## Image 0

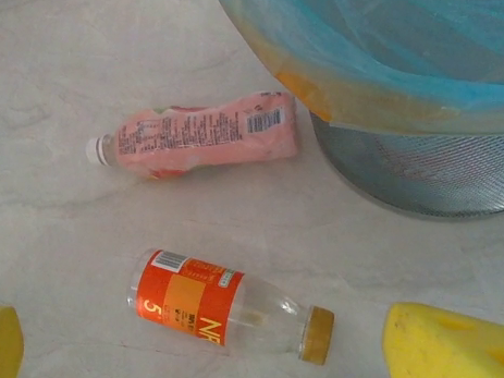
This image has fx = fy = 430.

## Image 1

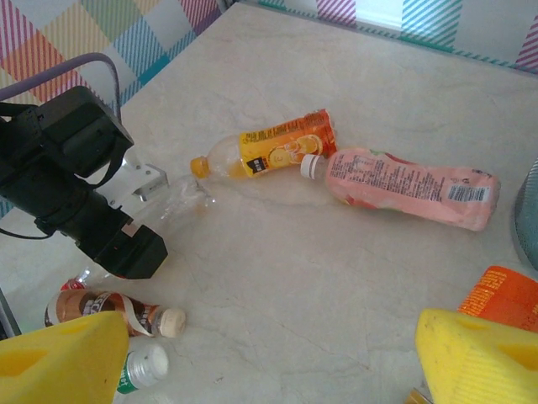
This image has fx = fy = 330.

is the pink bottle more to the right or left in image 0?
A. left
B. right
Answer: A
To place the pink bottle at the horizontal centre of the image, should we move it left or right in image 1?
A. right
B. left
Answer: B
